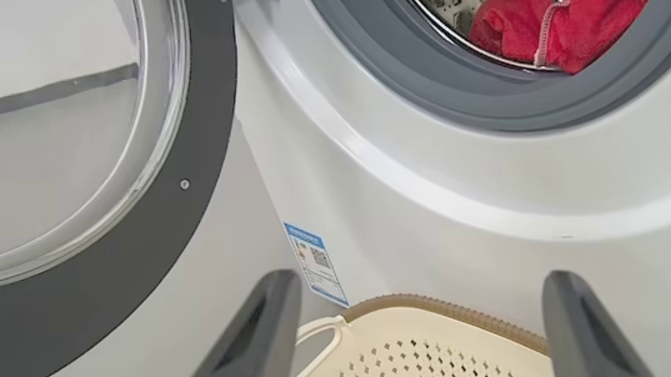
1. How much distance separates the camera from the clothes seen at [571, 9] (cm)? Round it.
Estimated at 41 cm.
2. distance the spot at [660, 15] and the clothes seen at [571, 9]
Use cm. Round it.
Estimated: 11 cm.
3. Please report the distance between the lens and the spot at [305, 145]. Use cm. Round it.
Depth: 59 cm.
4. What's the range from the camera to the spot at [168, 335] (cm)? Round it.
Looks like 82 cm.
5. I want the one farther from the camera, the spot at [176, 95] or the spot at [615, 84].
The spot at [176, 95] is farther.
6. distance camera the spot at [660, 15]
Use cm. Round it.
The spot at [660, 15] sits about 30 cm away.
